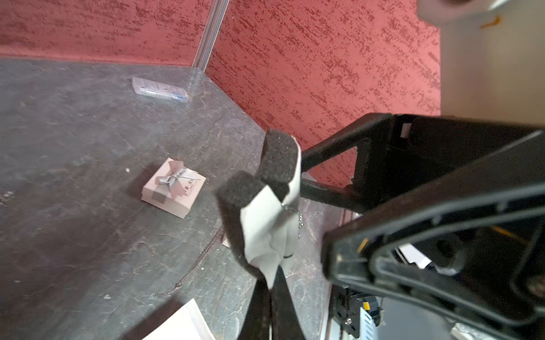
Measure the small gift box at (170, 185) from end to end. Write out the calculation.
Actual span ≈ 7.4 cm
Edges: (153, 176), (195, 198)
Apparent span = sqrt((195 - 153)^2 + (198 - 176)^2) = 47 px
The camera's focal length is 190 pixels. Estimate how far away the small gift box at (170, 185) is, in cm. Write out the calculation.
Depth = focal length * actual span / apparent span = 190 * 7.4 / 47 = 29.9 cm
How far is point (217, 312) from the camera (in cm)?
27.3
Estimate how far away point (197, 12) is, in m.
0.602
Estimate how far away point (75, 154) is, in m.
0.298
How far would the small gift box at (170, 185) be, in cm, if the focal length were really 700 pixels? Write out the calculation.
Depth = focal length * actual span / apparent span = 700 * 7.4 / 47 = 110.2 cm
